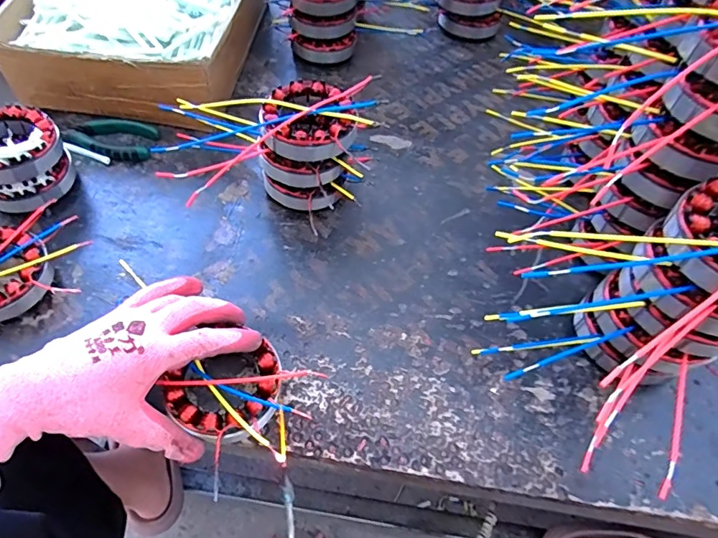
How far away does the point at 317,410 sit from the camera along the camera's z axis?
367 millimetres

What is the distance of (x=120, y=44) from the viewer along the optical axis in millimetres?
477

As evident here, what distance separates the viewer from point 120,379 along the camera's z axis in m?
0.285

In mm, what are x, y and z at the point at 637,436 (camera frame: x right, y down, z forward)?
(212, 129, 386)

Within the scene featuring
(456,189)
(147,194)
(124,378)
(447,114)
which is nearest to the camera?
(124,378)

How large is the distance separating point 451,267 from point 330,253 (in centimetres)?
11.6

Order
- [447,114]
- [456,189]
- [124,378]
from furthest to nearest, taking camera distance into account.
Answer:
[447,114] → [456,189] → [124,378]

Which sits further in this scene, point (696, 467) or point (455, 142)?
point (455, 142)

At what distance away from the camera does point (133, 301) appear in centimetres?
33.9

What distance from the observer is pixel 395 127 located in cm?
57.2

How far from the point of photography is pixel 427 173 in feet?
1.737

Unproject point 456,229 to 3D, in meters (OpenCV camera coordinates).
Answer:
(0.097, -0.040, 0.489)

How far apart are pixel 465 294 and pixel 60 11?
0.512 meters

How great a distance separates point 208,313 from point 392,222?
21.7 centimetres

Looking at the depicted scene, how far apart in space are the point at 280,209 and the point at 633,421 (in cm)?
35.5

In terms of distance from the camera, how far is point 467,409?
382mm

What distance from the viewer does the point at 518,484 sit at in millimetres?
354

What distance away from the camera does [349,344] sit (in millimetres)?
404

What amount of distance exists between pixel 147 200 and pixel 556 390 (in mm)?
413

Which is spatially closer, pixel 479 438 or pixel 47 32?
pixel 479 438

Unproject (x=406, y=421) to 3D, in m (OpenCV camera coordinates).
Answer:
(0.036, 0.118, 0.371)

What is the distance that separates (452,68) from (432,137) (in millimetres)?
147

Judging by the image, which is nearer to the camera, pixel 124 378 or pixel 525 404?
pixel 124 378
